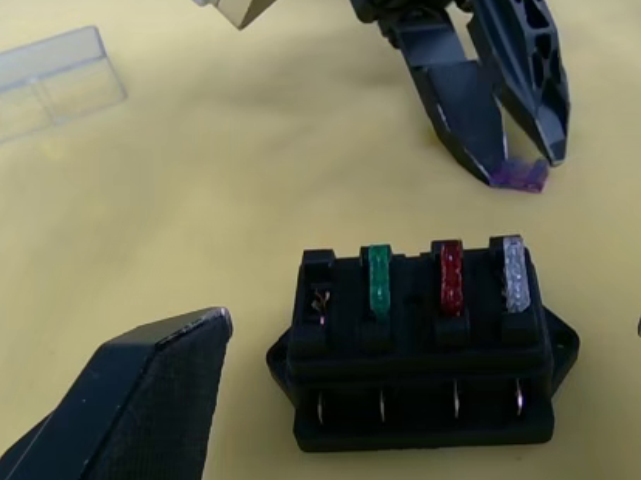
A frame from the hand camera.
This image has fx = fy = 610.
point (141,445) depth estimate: 69mm
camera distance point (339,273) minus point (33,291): -57mm
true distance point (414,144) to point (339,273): 94mm
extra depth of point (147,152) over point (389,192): 41mm
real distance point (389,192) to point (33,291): 124mm
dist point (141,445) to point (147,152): 202mm
